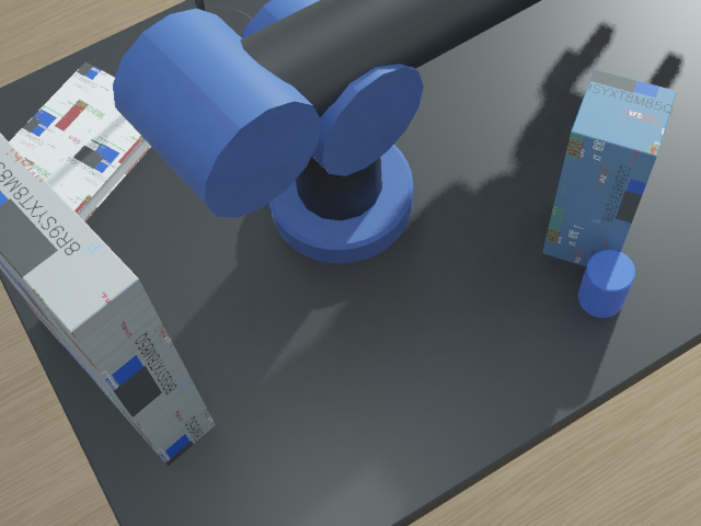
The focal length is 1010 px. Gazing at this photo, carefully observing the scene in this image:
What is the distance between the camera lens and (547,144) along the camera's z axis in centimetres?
103.5

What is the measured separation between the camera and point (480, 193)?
1.011 m

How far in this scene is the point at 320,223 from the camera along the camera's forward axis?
37.97 inches

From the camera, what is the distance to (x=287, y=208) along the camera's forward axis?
38.34 inches

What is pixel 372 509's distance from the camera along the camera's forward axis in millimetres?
868

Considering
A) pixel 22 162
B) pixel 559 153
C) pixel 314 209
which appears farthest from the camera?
pixel 559 153

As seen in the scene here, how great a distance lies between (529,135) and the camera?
1.041 metres

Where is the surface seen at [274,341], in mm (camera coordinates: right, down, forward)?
(-71, 73, 947)

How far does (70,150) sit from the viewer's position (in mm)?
1037

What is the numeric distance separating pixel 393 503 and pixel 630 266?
296mm

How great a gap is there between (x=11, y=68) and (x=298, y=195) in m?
1.429

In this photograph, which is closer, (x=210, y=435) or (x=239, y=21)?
(x=210, y=435)

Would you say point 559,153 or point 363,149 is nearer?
point 363,149

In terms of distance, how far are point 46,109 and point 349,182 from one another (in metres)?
0.365

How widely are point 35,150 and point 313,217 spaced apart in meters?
0.306

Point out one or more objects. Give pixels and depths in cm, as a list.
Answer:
- cylinder [606, 283]: 89.4 cm
- box [607, 166]: 81.7 cm

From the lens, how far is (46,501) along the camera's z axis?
1.732m

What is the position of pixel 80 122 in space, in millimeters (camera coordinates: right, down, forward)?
(-281, -147, 1053)
